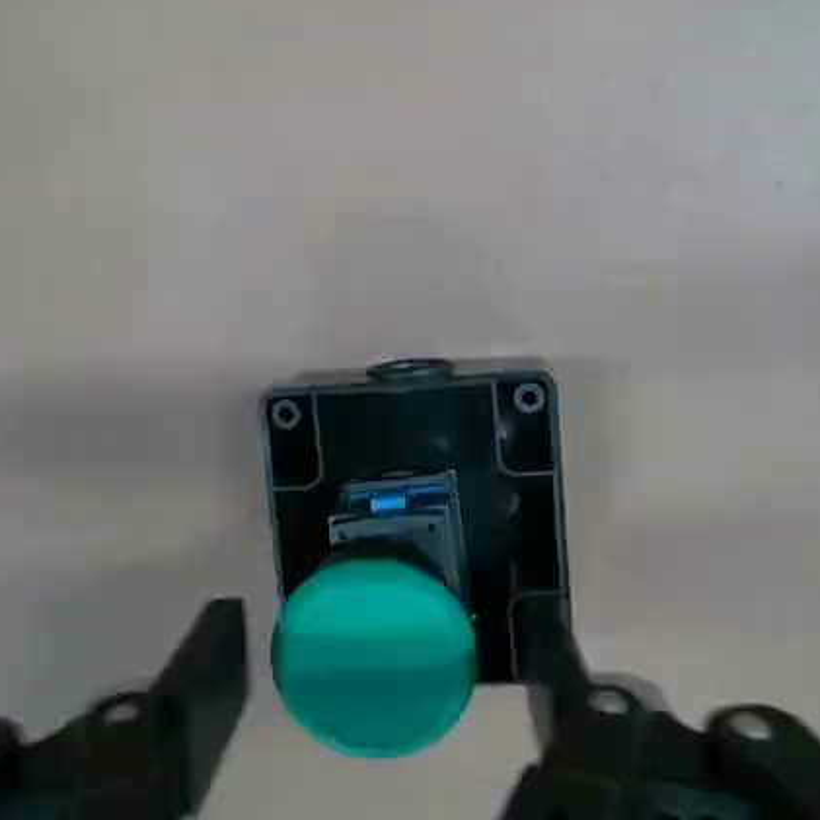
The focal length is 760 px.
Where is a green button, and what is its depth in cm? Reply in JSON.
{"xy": [374, 643], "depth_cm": 13.3}
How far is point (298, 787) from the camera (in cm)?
22.6
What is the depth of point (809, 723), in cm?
21.1
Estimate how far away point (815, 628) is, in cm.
20.9
